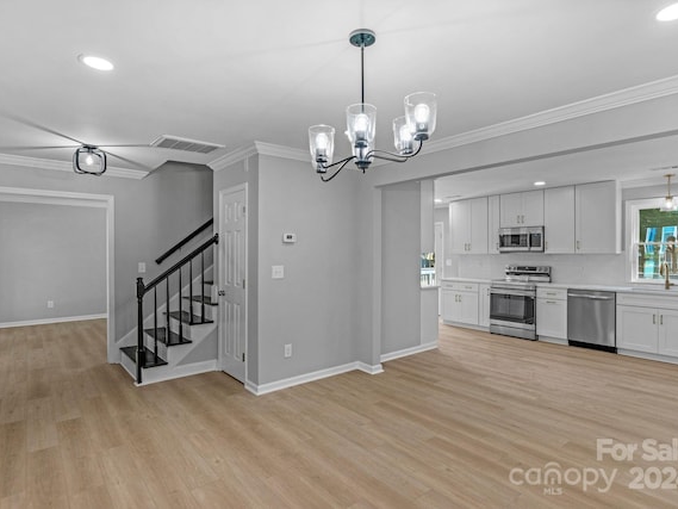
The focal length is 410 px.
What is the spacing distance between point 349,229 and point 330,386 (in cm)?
177

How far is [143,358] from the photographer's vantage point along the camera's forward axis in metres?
4.55

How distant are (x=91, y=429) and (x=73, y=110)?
248 centimetres

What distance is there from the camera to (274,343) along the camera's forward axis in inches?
167

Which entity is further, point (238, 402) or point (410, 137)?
point (238, 402)

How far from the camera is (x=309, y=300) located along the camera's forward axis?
4496mm

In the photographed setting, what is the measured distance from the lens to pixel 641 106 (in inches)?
107

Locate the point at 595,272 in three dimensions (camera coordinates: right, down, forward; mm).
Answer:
(3965, 277, 6427)

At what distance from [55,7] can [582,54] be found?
259cm

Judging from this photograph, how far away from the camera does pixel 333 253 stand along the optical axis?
185 inches

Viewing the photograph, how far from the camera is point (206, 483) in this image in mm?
2551

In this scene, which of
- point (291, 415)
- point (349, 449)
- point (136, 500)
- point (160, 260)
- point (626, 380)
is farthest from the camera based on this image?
point (160, 260)

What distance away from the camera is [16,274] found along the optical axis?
7.57m

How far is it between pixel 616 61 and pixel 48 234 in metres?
9.02

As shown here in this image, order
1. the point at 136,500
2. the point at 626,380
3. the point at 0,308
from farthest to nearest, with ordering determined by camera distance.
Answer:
the point at 0,308
the point at 626,380
the point at 136,500

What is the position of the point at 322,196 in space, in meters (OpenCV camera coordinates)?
(-0.19, -0.65, 4.61)

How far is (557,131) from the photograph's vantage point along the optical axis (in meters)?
3.13

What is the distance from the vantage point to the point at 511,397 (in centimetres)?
398

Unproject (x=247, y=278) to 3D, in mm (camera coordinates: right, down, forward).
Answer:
(-949, 247, 4292)

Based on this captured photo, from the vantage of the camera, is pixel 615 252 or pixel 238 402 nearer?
pixel 238 402

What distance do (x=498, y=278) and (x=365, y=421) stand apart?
16.5 ft

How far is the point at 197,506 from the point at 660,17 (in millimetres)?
3399
